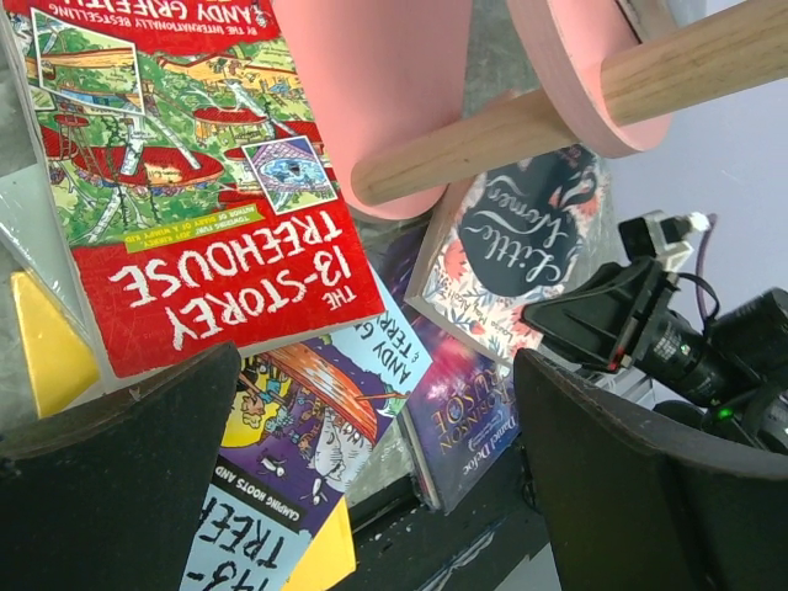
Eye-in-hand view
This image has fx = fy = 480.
Using a camera frame where z increases straight out from the lens, is the z value of the wooden post @ column 731, row 52 larger than that of the yellow book @ column 326, row 563?
no

To push the yellow book @ column 326, row 563 away from the wooden post @ column 731, row 52, which side of the yellow book @ column 326, row 563 does my hand go on, left or right, from the camera's view?
right

Which side should I shove the wooden post @ column 731, row 52 from, left or right, so it slides out of the frame across the more distant side edge?
right

